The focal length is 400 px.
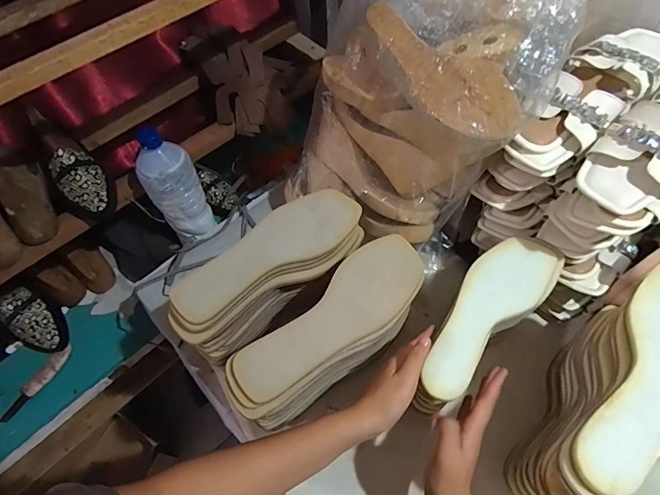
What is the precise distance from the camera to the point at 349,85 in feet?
1.72

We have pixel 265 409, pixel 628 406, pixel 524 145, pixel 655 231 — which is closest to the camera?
pixel 628 406

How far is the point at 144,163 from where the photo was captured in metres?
0.62

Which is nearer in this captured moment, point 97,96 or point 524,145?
point 524,145

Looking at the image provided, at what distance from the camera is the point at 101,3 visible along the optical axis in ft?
2.09

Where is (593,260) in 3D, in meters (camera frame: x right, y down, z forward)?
(0.349, 0.017, 0.534)

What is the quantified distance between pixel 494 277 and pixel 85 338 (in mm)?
712

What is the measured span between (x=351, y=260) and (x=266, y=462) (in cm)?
22.1

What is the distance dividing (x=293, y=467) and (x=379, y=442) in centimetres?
17.5

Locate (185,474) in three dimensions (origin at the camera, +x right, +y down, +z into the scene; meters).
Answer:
(-0.125, 0.196, 0.348)

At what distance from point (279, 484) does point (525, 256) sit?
1.248ft

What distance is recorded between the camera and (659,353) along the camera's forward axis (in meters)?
0.35

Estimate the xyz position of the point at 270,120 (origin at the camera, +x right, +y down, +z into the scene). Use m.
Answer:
(-0.118, -0.249, 0.793)

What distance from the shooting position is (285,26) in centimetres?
91.1

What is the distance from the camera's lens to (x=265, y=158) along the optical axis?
0.94 m

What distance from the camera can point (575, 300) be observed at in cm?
57.4

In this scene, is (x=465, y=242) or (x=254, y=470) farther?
(x=465, y=242)

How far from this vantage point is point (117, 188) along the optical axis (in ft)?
2.21

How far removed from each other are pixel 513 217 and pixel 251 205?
1.433ft

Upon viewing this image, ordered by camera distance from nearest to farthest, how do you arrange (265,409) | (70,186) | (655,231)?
(265,409), (655,231), (70,186)

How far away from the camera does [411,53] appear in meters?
0.44

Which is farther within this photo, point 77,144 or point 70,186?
point 77,144

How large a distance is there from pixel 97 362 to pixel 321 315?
521 mm
